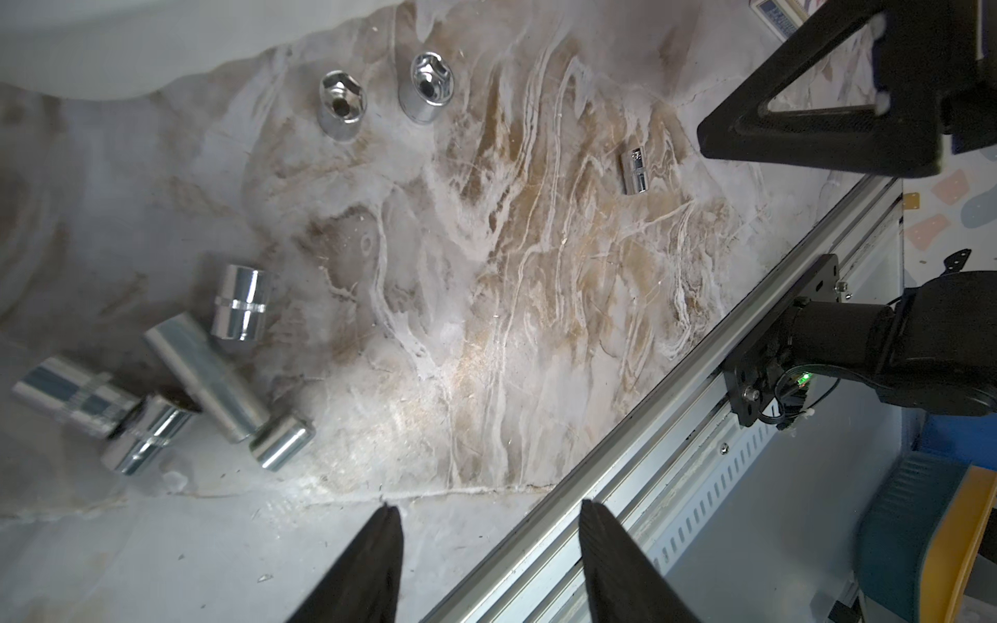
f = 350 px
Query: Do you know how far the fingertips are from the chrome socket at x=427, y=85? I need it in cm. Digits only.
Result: 16.1
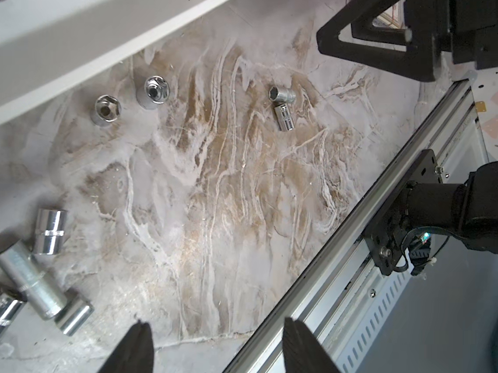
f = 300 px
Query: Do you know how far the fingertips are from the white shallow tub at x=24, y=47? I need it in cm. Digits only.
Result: 19.5
